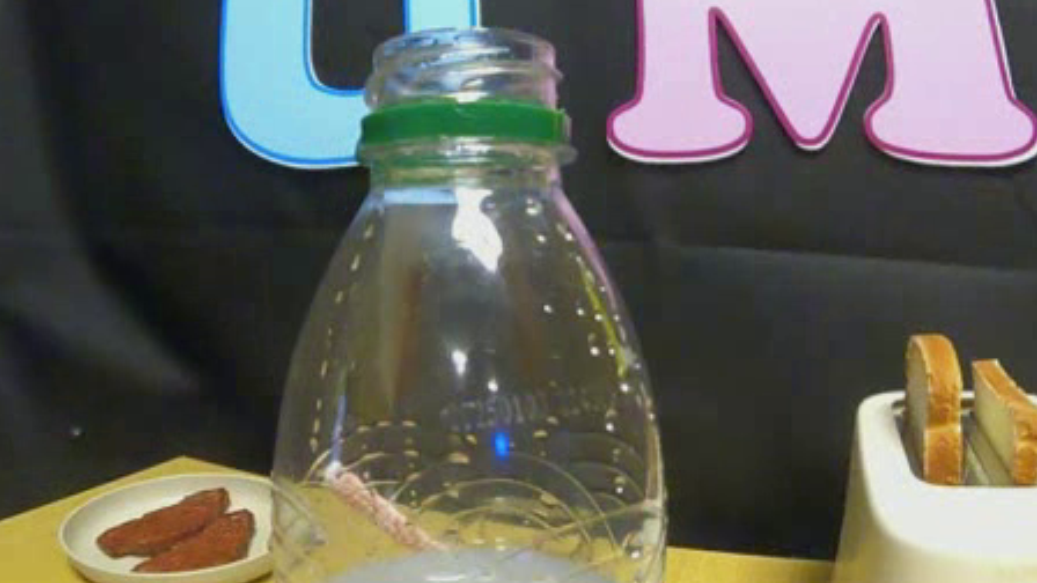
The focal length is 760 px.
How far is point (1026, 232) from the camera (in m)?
0.451
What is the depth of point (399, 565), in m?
0.098
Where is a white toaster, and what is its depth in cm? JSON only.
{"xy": [987, 577], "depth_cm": 19.0}
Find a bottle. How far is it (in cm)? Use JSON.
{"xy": [464, 445], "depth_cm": 9.8}
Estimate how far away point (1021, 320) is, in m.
0.461
